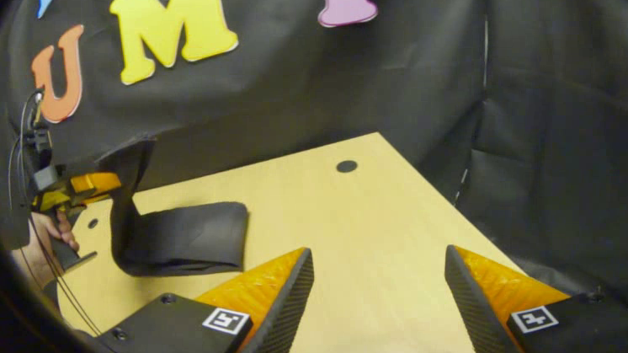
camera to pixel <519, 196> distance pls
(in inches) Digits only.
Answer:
30.1
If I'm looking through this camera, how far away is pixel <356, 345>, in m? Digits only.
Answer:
0.288
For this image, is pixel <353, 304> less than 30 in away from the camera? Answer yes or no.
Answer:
Yes
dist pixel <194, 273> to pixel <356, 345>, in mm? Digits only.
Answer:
329
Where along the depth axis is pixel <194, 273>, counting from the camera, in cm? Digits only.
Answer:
46.0
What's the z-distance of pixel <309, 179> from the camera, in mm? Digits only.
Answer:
662
